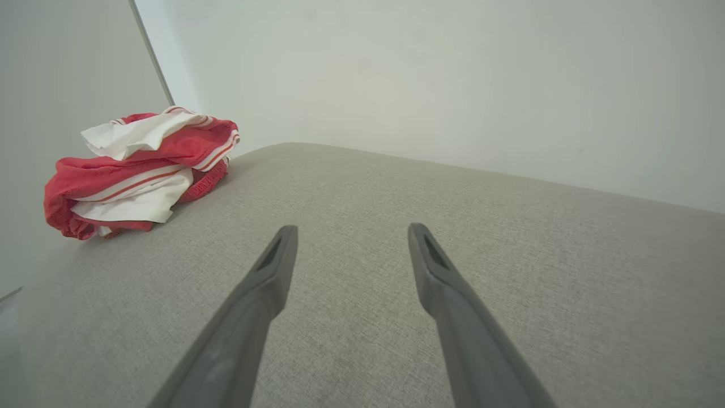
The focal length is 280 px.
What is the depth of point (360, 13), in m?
0.528
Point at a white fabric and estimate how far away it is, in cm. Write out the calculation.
Pixel: (114, 139)
Edge pixels: (90, 148), (202, 114)
Size in pixels = √((202 − 90)² + (148 − 114)²) = 117 px
Physical size ≈ 14.1 cm
Depth = focal length × physical size ÷ size in pixels = 280 × 14.1 ÷ 117 = 33.7 cm
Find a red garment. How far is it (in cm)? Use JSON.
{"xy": [89, 179], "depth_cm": 30.1}
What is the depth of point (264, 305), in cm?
8.0
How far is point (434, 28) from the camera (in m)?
0.470
